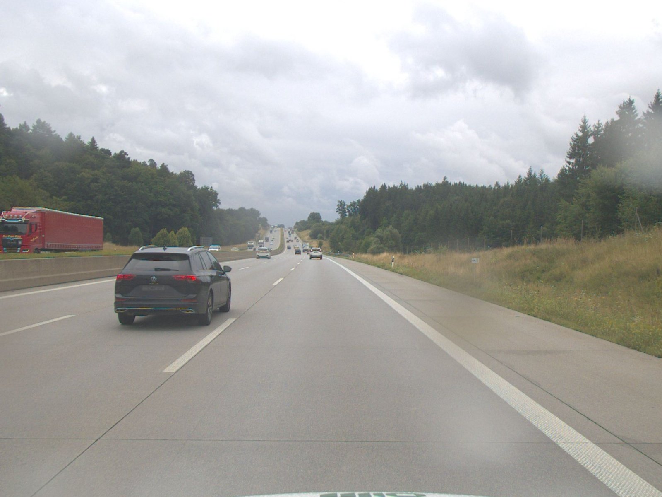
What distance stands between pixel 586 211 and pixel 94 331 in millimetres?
48345

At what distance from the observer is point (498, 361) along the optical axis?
30.2ft

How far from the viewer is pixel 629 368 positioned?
8710 millimetres

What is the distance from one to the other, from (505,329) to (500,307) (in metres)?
4.79

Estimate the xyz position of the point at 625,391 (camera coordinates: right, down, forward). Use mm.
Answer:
(3241, 1498, 7316)

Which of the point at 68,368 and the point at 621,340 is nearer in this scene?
the point at 68,368

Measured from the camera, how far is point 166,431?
5517 millimetres

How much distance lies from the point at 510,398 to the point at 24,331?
8.79 metres

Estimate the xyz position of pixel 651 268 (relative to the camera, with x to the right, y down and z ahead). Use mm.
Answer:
(10463, 608, 21729)

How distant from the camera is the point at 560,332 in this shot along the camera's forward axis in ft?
40.7

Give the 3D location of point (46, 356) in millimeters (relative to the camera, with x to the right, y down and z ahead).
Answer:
(-3887, 1402, 9177)

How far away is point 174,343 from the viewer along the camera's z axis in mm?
10531

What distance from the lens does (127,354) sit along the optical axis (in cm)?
950

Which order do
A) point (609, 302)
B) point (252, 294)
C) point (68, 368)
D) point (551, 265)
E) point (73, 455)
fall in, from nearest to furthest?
point (73, 455)
point (68, 368)
point (609, 302)
point (252, 294)
point (551, 265)

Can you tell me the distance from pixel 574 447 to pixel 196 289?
7.21m

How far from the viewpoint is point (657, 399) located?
22.6 ft

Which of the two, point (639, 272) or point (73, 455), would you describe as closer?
point (73, 455)

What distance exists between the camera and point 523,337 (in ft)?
38.1

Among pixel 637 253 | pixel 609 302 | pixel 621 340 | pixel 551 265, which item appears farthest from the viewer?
pixel 551 265

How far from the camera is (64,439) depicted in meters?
5.32

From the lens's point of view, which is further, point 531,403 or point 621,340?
point 621,340

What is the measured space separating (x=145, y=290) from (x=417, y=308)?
8.69 m

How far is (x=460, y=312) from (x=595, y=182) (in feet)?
144
